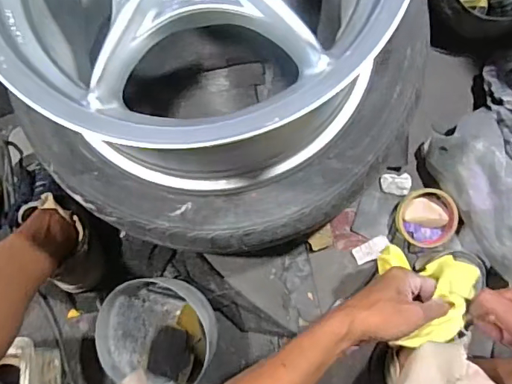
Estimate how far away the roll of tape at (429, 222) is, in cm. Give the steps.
Endpoints: (393, 220), (459, 220)
Actual size ≈ 9.7 cm
Size in the image = 459 − 393 = 66 px
Focal length ≈ 460 px
Distance from the camera = focal length × actual size ÷ size in the image = 460 × 9.7 ÷ 66 = 67.6 cm
